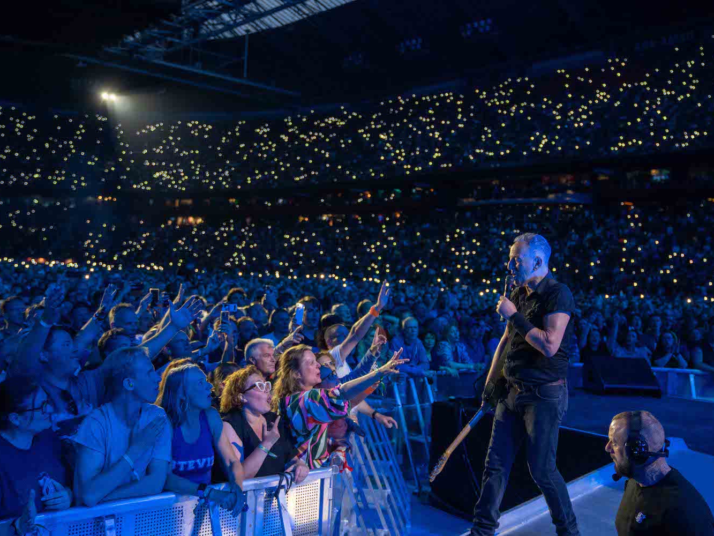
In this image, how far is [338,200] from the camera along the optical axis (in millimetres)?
32307

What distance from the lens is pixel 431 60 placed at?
87.3ft

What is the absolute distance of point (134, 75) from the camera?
29.3 metres

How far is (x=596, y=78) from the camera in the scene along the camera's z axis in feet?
75.3

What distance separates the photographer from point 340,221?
30995 millimetres

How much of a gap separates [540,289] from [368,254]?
23.5 m

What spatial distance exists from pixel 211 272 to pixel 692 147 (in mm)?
19556

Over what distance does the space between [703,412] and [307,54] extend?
24381mm

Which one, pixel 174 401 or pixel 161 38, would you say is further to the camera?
pixel 161 38

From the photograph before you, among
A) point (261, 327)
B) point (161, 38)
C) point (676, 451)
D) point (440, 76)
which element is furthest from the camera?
point (440, 76)

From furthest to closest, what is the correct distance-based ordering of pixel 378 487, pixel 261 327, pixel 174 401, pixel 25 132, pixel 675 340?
pixel 25 132 → pixel 675 340 → pixel 261 327 → pixel 378 487 → pixel 174 401

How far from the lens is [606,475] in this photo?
4916mm

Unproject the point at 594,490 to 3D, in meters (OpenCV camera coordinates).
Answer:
(1.58, 1.48, 4.75)

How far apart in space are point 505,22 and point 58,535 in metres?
23.3

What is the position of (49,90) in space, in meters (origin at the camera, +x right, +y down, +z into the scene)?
(-14.48, -8.36, 33.35)

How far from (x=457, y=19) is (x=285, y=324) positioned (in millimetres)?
19554

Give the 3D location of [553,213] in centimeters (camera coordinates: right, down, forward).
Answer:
(627, -174, 2277)

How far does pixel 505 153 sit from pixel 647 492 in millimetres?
21721

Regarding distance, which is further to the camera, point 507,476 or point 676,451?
point 676,451

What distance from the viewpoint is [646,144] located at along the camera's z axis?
807 inches

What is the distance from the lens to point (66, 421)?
139 inches

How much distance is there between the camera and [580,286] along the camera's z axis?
20.1 meters

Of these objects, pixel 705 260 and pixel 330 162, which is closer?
pixel 705 260
